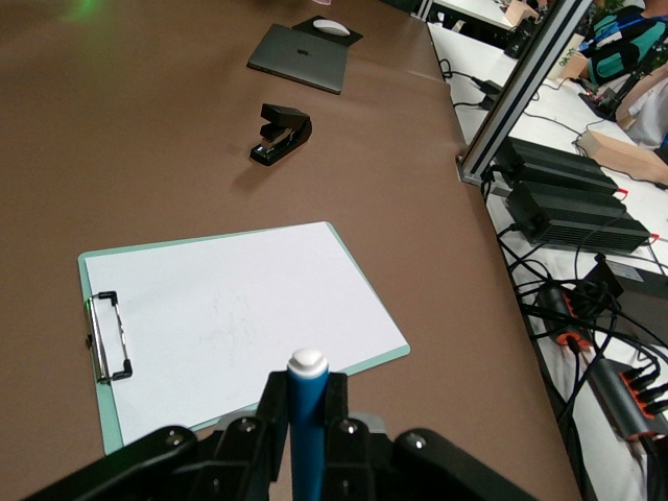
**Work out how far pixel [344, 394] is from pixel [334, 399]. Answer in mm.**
5 millimeters

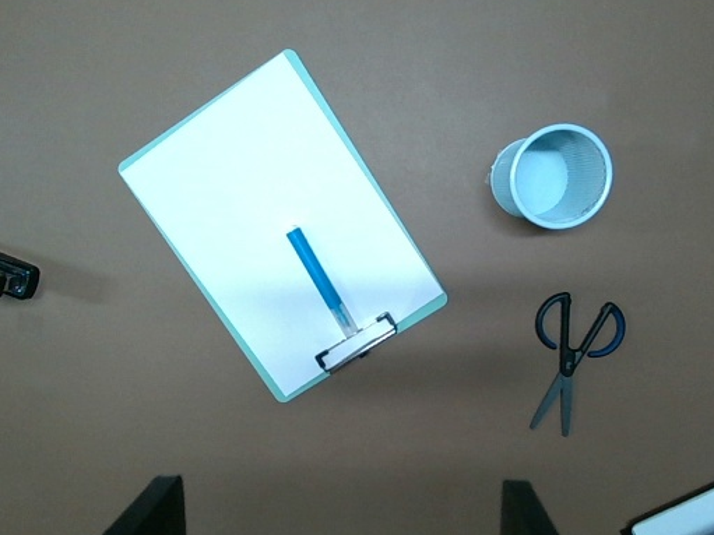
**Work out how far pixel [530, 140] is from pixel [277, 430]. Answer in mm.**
407 millimeters

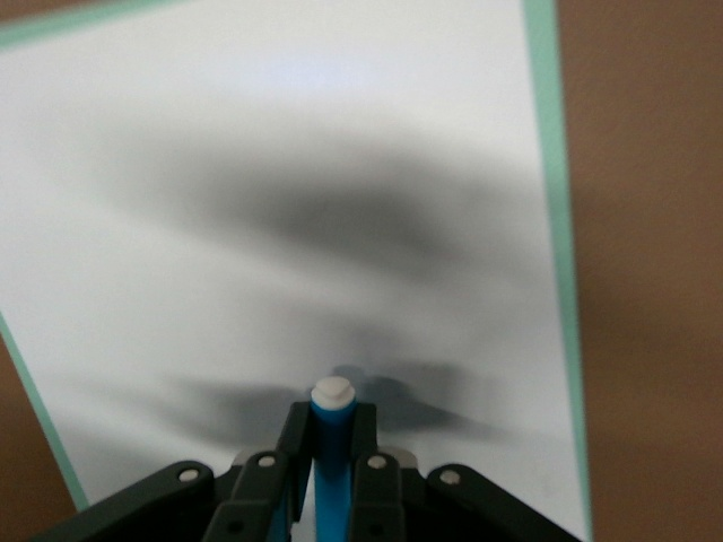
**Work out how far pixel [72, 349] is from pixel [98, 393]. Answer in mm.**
21 millimeters

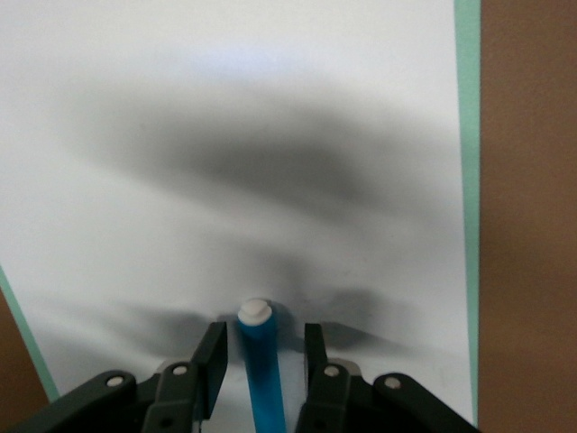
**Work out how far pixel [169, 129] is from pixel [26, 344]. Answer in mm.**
135 millimeters

